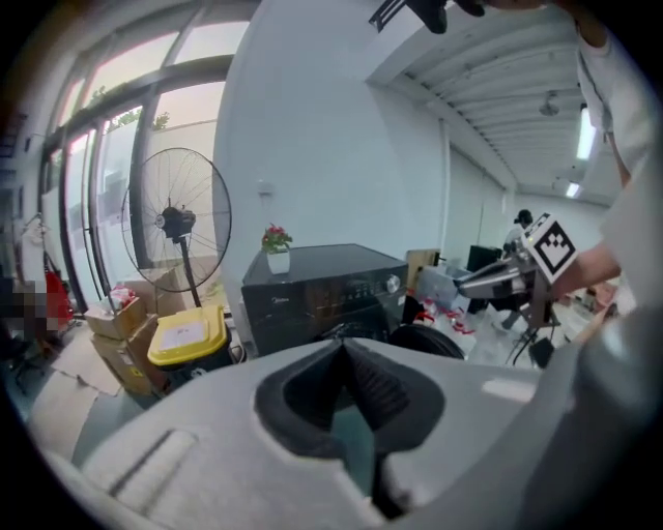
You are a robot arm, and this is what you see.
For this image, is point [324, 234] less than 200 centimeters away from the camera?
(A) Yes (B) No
A
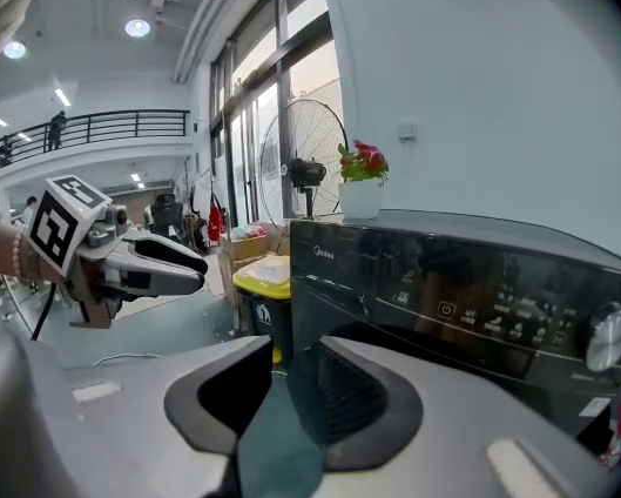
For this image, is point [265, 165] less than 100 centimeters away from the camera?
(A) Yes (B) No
B
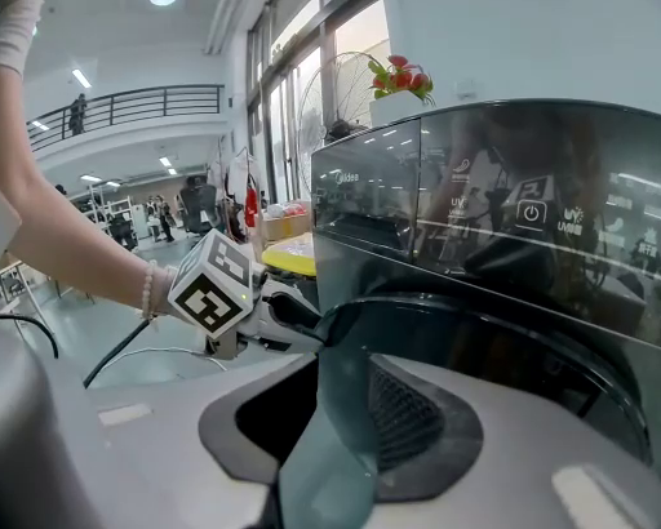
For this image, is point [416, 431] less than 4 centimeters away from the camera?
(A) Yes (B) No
B
